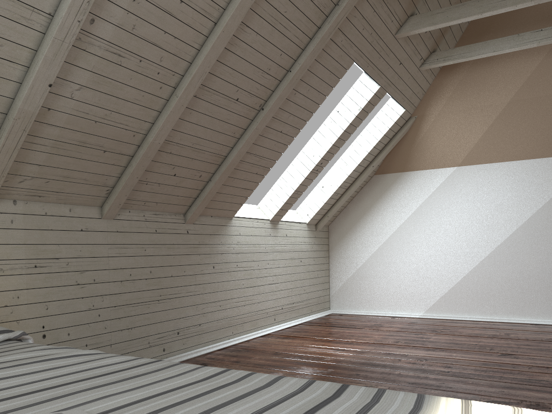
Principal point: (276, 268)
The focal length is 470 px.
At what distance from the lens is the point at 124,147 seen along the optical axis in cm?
207

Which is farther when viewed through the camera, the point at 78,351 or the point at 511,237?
the point at 511,237

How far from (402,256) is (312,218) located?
0.88 metres

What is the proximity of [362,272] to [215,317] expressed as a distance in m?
1.87

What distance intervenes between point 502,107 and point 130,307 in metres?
3.04

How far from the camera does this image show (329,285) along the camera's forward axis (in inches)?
182

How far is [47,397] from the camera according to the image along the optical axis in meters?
0.55

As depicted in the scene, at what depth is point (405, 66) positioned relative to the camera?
10.4ft

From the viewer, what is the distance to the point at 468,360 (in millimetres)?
2593

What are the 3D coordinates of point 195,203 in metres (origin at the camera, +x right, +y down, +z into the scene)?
(-0.46, -0.38, 2.74)

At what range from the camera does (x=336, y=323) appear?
3949mm

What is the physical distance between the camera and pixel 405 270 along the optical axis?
13.9 ft

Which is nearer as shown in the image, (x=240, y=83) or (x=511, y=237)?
(x=240, y=83)

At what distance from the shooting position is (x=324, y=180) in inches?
161

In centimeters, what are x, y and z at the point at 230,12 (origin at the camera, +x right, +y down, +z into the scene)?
(-18, -100, 185)

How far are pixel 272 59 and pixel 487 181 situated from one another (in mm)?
2400

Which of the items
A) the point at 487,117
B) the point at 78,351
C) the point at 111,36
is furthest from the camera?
the point at 487,117

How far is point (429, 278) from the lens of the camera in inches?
163

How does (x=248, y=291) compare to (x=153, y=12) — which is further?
(x=248, y=291)

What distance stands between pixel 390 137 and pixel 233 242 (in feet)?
5.52

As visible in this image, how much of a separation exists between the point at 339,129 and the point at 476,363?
70.3 inches

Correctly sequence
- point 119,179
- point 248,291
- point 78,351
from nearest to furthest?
point 78,351, point 119,179, point 248,291

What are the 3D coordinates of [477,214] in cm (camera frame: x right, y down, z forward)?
(167, -45, 393)
